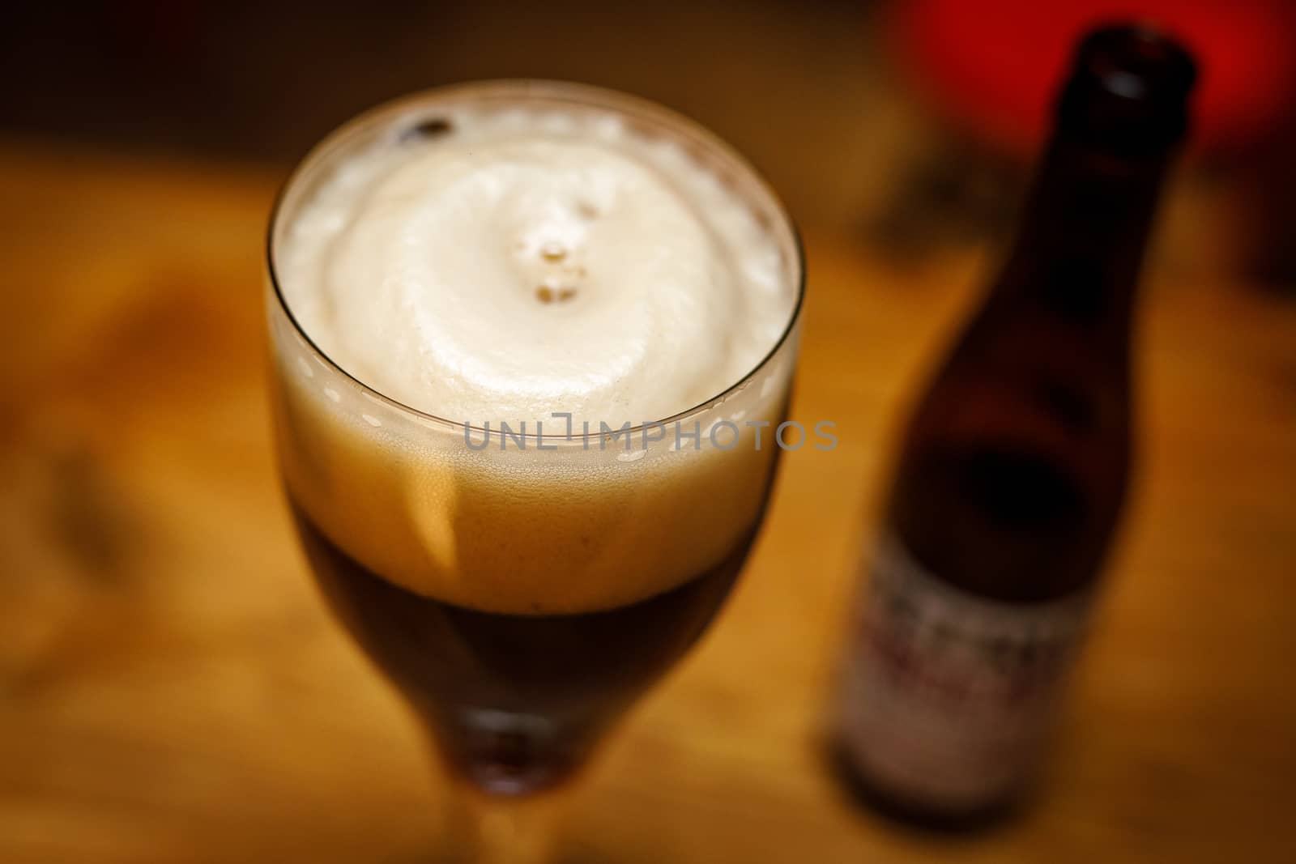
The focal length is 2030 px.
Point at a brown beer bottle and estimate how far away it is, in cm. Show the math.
Pixel: (1016, 466)
Opposite edges: (913, 816), (1146, 32)
Apparent span = sqrt((1146 - 913)^2 + (816 - 32)^2) = 818 px
Real span: about 16.6 cm
Distance from the camera = focal length * real span / apparent span = 2030 * 16.6 / 818 = 41.2 cm
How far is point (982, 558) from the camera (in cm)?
41.4
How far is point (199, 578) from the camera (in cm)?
43.3
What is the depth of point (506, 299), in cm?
29.6
